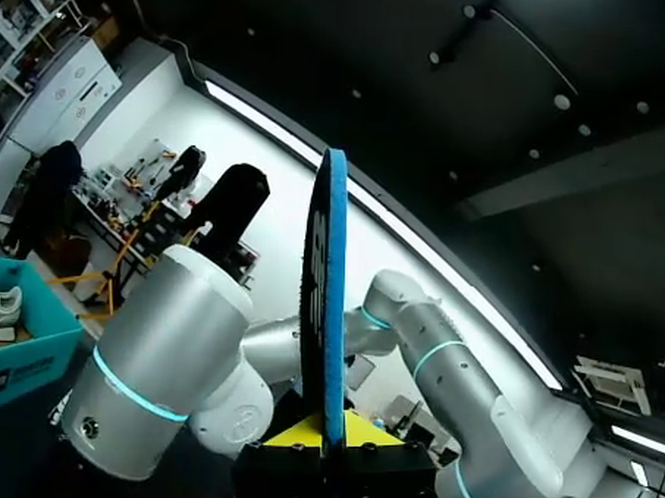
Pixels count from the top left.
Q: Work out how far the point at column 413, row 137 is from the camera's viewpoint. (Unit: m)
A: Maybe 3.077 m.
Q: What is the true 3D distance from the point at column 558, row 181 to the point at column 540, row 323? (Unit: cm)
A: I get 233.5 cm.
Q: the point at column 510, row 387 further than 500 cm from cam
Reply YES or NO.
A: NO.
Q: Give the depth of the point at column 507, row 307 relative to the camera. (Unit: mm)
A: Estimated at 3177 mm.
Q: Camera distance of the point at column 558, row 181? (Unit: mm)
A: Looks like 1700 mm.
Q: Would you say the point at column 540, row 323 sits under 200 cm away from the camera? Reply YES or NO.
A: NO.
